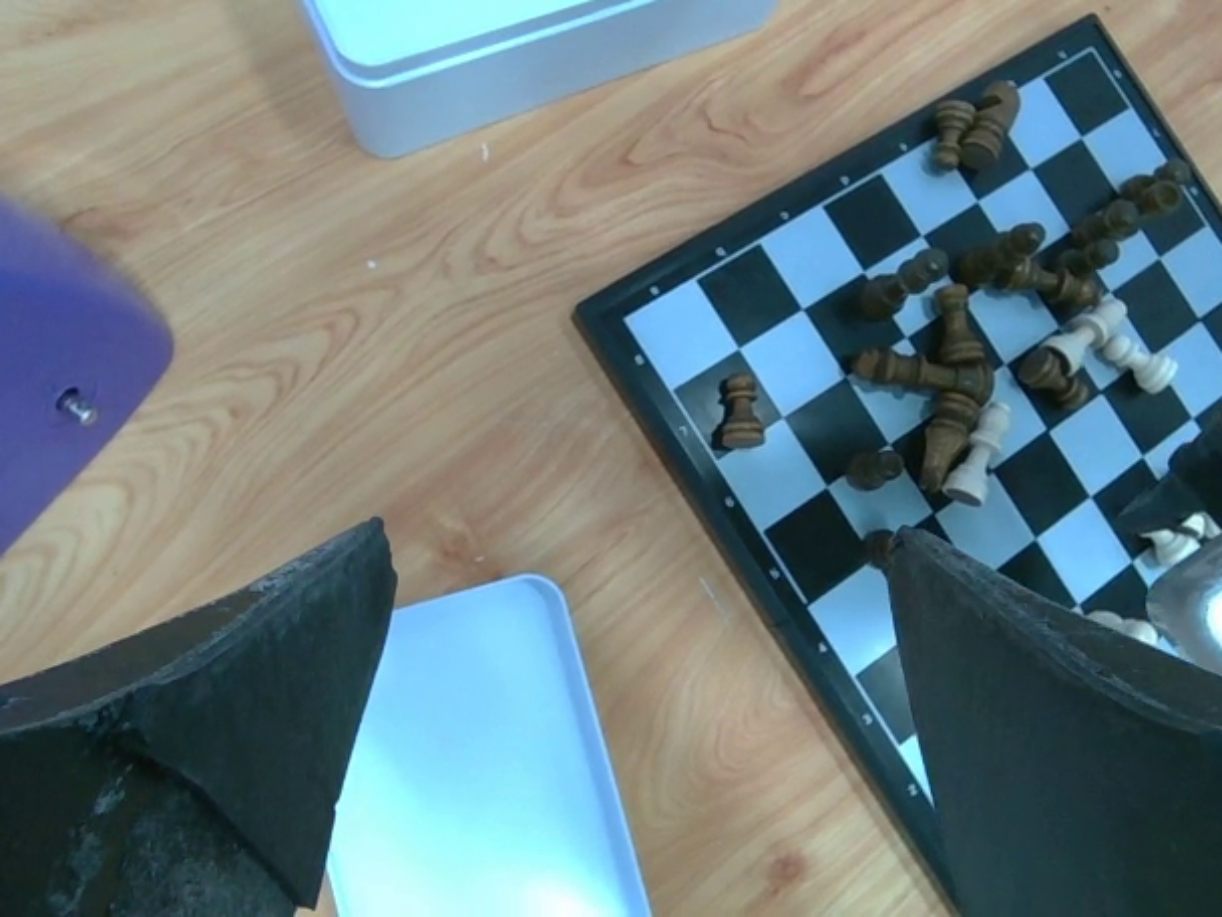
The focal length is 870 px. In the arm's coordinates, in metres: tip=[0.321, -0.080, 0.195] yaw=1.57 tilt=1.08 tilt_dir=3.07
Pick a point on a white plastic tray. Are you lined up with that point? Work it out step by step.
White plastic tray: at (481, 821)
Going straight down, the gripper lands at: (570, 576)
Offset right in the image ≈ -0.030 m
Offset up in the image ≈ -0.087 m
Image right, in the arm's axes = (cos(yaw), sin(yaw)) = (cos(1.57), sin(1.57)) = (0.001, 1.000)
Image up, in the arm's axes = (-sin(yaw), cos(yaw)) = (-1.000, 0.001)
Move = offset right * image right + offset up * image up = -0.030 * (0.001, 1.000) + (-0.087) * (-1.000, 0.001) = (0.087, -0.030) m
New position = tip + move = (0.321, -0.080) + (0.087, -0.030) = (0.408, -0.110) m
Distance to move = sqrt(0.087^2 + (-0.030)^2) = 0.092 m
Lined up (within 0.02 m)? 0.092 >= 0.02, so no
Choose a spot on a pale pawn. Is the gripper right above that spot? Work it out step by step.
Pale pawn: at (967, 483)
Going straight down, the gripper lands at: (570, 576)
Offset right in the image ≈ 0.148 m
Offset up in the image ≈ 0.037 m
Image right, in the arm's axes = (cos(yaw), sin(yaw)) = (cos(1.57), sin(1.57)) = (0.001, 1.000)
Image up, in the arm's axes = (-sin(yaw), cos(yaw)) = (-1.000, 0.001)
Move = offset right * image right + offset up * image up = 0.148 * (0.001, 1.000) + 0.037 * (-1.000, 0.001) = (-0.037, 0.148) m
New position = tip + move = (0.321, -0.080) + (-0.037, 0.148) = (0.284, 0.068) m
Distance to move = sqrt((-0.037)^2 + 0.148^2) = 0.153 m
Lined up (within 0.02 m)? 0.153 >= 0.02, so no
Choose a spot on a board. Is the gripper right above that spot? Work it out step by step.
Board: at (742, 304)
Going straight down, the gripper lands at: (570, 576)
Offset right in the image ≈ 0.062 m
Offset up in the image ≈ 0.106 m
Image right, in the arm's axes = (cos(yaw), sin(yaw)) = (cos(1.57), sin(1.57)) = (0.001, 1.000)
Image up, in the arm's axes = (-sin(yaw), cos(yaw)) = (-1.000, 0.001)
Move = offset right * image right + offset up * image up = 0.062 * (0.001, 1.000) + 0.106 * (-1.000, 0.001) = (-0.106, 0.062) m
New position = tip + move = (0.321, -0.080) + (-0.106, 0.062) = (0.215, -0.018) m
Distance to move = sqrt((-0.106)^2 + 0.062^2) = 0.123 m
Lined up (within 0.02 m)? 0.123 >= 0.02, so no
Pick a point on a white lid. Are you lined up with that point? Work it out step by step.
White lid: at (404, 3)
Going straight down, the gripper lands at: (570, 576)
Offset right in the image ≈ -0.065 m
Offset up in the image ≈ 0.183 m
Image right, in the arm's axes = (cos(yaw), sin(yaw)) = (cos(1.57), sin(1.57)) = (0.001, 1.000)
Image up, in the arm's axes = (-sin(yaw), cos(yaw)) = (-1.000, 0.001)
Move = offset right * image right + offset up * image up = -0.065 * (0.001, 1.000) + 0.183 * (-1.000, 0.001) = (-0.183, -0.065) m
New position = tip + move = (0.321, -0.080) + (-0.183, -0.065) = (0.138, -0.145) m
Distance to move = sqrt((-0.183)^2 + (-0.065)^2) = 0.194 m
Lined up (within 0.02 m)? 0.194 >= 0.02, so no
